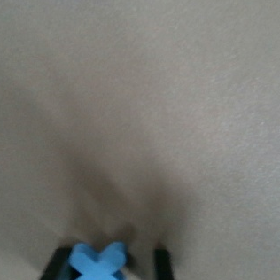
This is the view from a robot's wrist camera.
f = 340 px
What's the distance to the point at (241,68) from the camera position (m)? Estimated at 0.135 meters.
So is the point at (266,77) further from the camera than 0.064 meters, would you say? yep
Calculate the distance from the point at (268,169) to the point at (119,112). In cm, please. That's roughly 6.6 centimeters.
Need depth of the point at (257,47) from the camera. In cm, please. About 13.3 centimeters.
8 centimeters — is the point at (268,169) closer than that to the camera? nope
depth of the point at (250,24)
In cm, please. It's roughly 13.2 centimeters from the lens.
